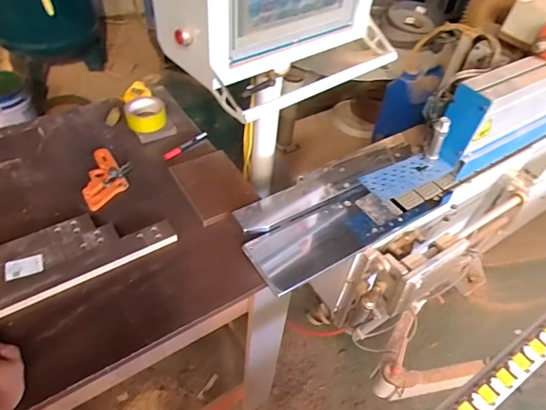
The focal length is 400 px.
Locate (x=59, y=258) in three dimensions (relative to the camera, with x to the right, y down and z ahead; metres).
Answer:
(-0.405, 0.102, 0.767)

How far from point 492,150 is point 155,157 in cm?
82.6

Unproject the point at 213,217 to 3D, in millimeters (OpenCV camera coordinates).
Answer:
(-127, 27, 867)

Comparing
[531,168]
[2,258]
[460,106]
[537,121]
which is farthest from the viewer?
[531,168]

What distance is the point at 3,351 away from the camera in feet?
2.127

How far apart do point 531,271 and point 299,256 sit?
134.6 centimetres

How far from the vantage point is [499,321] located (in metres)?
1.706

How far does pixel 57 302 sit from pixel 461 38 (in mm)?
1136

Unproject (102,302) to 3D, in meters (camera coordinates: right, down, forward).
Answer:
(-0.311, 0.178, 0.735)

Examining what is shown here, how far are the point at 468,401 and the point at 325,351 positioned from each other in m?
0.999

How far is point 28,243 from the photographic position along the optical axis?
778 mm

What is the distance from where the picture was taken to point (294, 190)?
90.9 centimetres

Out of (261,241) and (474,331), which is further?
(474,331)

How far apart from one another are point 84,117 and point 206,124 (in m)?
1.516

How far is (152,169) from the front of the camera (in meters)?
0.969

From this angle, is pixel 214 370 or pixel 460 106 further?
pixel 214 370

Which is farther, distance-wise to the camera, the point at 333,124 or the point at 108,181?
the point at 333,124

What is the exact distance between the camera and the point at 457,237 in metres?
0.942

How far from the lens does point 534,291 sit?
2.012 meters

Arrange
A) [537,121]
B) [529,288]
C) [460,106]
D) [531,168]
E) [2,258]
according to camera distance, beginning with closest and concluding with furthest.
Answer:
[2,258] < [460,106] < [537,121] < [531,168] < [529,288]

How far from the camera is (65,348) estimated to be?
0.687m

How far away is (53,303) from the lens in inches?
28.01

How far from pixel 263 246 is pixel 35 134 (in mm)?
691
